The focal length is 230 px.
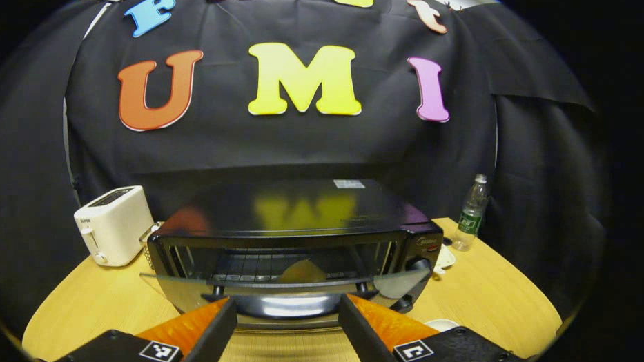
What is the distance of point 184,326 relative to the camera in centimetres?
7.3

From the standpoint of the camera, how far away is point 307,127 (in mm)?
571

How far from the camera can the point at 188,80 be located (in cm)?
46.7

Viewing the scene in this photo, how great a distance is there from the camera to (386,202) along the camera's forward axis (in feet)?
0.879

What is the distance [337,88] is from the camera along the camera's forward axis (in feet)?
1.883

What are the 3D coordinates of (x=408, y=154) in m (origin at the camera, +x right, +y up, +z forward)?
(0.277, 0.100, 0.665)

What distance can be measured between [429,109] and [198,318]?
31.69 inches

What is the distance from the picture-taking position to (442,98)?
0.655 metres

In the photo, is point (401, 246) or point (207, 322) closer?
point (207, 322)

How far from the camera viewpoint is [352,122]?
1.958ft

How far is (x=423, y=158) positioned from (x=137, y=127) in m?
0.887

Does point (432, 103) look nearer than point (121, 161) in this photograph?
No

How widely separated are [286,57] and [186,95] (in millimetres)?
300

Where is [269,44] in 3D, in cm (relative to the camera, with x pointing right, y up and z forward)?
(-12.6, 45.4, 50.7)

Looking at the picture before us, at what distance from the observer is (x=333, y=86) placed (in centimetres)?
56.9

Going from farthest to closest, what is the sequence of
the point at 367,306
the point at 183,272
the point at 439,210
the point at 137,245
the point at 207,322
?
the point at 439,210 → the point at 137,245 → the point at 183,272 → the point at 367,306 → the point at 207,322

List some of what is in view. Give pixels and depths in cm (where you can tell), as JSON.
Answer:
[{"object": "black electric oven", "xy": [294, 242], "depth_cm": 18.0}, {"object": "round wooden desk", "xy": [494, 297]}]

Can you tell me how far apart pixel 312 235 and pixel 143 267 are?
0.389 metres
